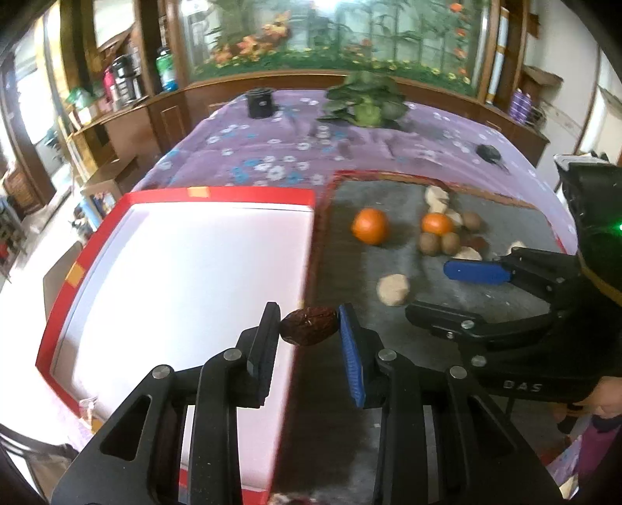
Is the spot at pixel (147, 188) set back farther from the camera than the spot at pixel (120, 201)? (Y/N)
Y
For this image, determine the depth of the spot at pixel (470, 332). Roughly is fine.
About 0.10 m.
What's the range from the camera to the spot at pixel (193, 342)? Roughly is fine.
Somewhere near 0.16 m.
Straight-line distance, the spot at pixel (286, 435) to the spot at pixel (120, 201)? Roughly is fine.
Roughly 0.33 m in a straight line.
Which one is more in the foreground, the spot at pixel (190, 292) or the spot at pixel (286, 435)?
The spot at pixel (286, 435), by the look of it.
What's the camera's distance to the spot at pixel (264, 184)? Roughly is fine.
Estimated at 0.29 m.
